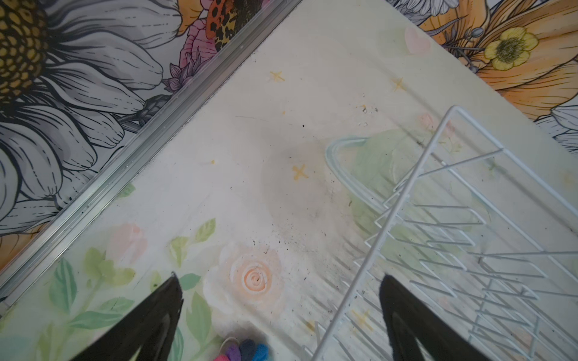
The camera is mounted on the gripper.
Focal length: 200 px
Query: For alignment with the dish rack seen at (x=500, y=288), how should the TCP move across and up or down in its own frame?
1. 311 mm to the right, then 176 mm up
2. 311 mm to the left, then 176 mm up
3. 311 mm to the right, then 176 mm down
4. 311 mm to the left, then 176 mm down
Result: 3
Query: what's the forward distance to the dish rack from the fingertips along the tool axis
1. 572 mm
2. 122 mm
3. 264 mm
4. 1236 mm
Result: 2
